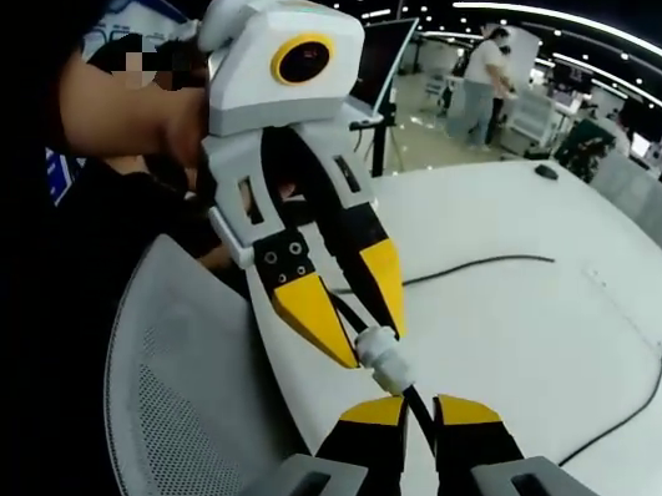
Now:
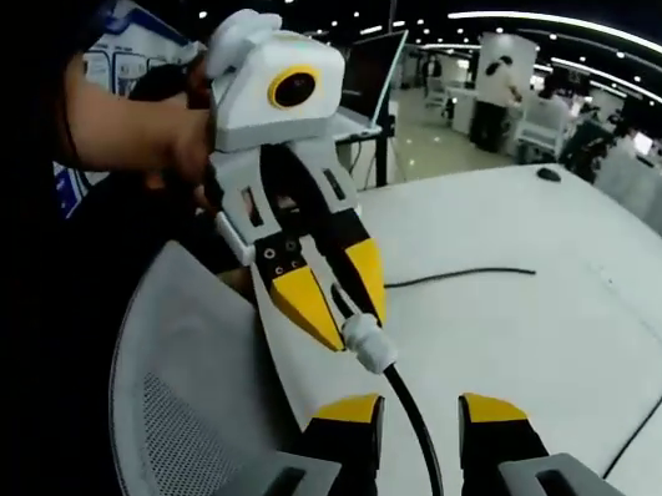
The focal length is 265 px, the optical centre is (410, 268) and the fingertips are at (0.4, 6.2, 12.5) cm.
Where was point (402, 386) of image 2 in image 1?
[417, 399]
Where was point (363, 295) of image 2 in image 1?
[380, 306]
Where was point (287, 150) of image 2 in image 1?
[293, 133]
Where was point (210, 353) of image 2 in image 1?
[205, 355]
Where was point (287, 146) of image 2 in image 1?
[293, 129]
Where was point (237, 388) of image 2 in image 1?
[233, 386]
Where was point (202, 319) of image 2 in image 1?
[196, 320]
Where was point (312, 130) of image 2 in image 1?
[323, 111]
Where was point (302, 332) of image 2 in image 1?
[308, 344]
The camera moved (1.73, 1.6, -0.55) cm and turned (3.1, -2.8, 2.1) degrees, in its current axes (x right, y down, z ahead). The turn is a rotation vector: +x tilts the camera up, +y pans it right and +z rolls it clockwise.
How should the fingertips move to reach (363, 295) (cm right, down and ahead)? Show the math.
In image 1: (380, 306)
Lens distortion: small
With the camera's turn undone = (380, 306) rotated by (-3.1, 2.8, -2.1) degrees = (395, 321)
Shift in x = 395 - 363 = 32 px
Pixels from centre = 395 - 410 = -15 px
Depth = (focal length · move right - pixels from centre · move ahead) / shift = (265 · 1.73 - (-15) · (-0.55)) / 32 = (458.45 - 8.25) / 32 = 450.2 / 32 = 14.1 cm
Right of the camera = (x - centre x) · depth / focal length = (363 - 410) · 14.1 / 265 = -2.5 cm
Down from the camera = (y - centre y) · depth / focal length = (295 - 268) · 14.1 / 265 = 1.4 cm
Offset = (right, down, depth) - fingertips = (-2.5, 1.4, 14.1) - (0.4, 6.2, 12.5) = (-2.9, -4.8, 1.6) cm
Between the fingers? no
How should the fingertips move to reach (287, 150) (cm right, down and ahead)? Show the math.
In image 1: (293, 133)
Lens distortion: too large to triangulate
Depth by eye ≈ 14.1 cm
Right of the camera ≈ -7.8 cm
Down from the camera ≈ -7.5 cm
Offset = (right, down, depth) - fingertips = (-7.8, -7.5, 14.1) - (0.4, 6.2, 12.5) = (-8.2, -13.7, 1.6) cm
Between the fingers? no
